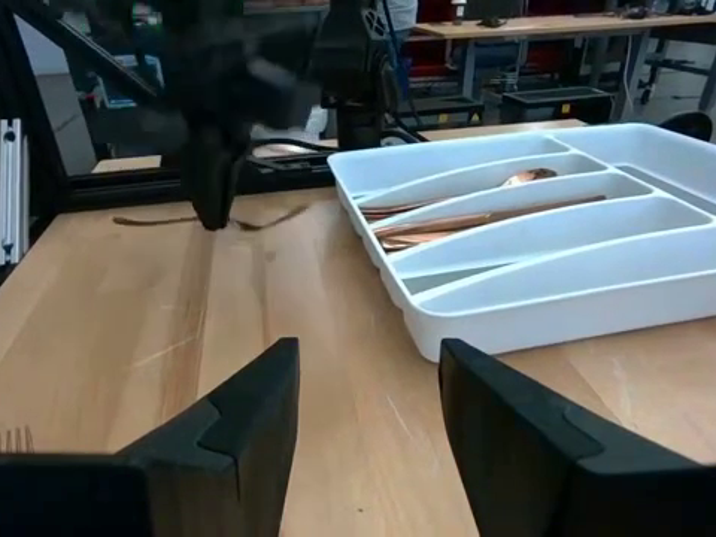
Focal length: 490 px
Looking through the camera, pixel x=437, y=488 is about 24cm away.
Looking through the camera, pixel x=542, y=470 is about 7cm away.
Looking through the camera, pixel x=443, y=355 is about 11cm away.
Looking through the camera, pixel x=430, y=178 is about 49cm away.
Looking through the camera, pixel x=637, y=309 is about 32cm away.
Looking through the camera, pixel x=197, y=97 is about 32cm away.
